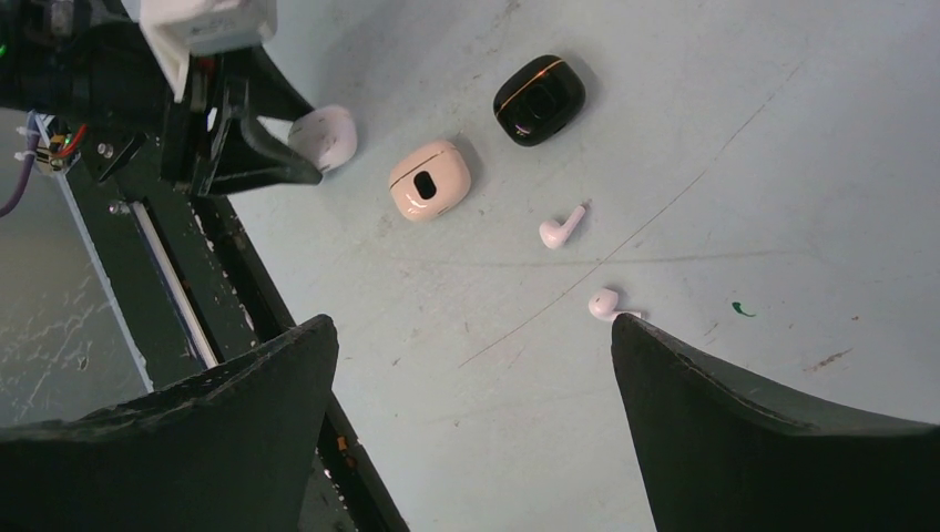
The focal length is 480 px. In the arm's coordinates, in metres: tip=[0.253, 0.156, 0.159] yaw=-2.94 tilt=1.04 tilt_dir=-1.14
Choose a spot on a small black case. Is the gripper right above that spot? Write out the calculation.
Small black case: pixel (540, 99)
Going straight down, the gripper lands at: (564, 321)
Error right in the image ≈ -0.005 m
Error up in the image ≈ 0.132 m
Image right, in the arm's axes = (cos(yaw), sin(yaw)) = (cos(-2.94), sin(-2.94)) = (-0.980, -0.200)
Image up, in the arm's axes = (-sin(yaw), cos(yaw)) = (0.200, -0.980)
Move = error right × image right + error up × image up = -0.005 × (-0.980, -0.200) + 0.132 × (0.200, -0.980) = (0.031, -0.128) m
Target = tip + move = (0.253, 0.156) + (0.031, -0.128) = (0.284, 0.028) m
Length of the move = √(0.031² + (-0.128)²) = 0.132 m
Lined up (within 0.02 m)? 0.132 ≥ 0.02, so no
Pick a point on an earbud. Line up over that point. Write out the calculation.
Earbud: pixel (553, 232)
Going straight down, the gripper lands at: (564, 321)
Error right in the image ≈ -0.002 m
Error up in the image ≈ 0.054 m
Image right, in the arm's axes = (cos(yaw), sin(yaw)) = (cos(-2.94), sin(-2.94)) = (-0.980, -0.200)
Image up, in the arm's axes = (-sin(yaw), cos(yaw)) = (0.200, -0.980)
Move = error right × image right + error up × image up = -0.002 × (-0.980, -0.200) + 0.054 × (0.200, -0.980) = (0.013, -0.053) m
Target = tip + move = (0.253, 0.156) + (0.013, -0.053) = (0.266, 0.103) m
Length of the move = √(0.013² + (-0.053)²) = 0.055 m
Already lined up (within 0.02 m)? 0.055 ≥ 0.02, so no
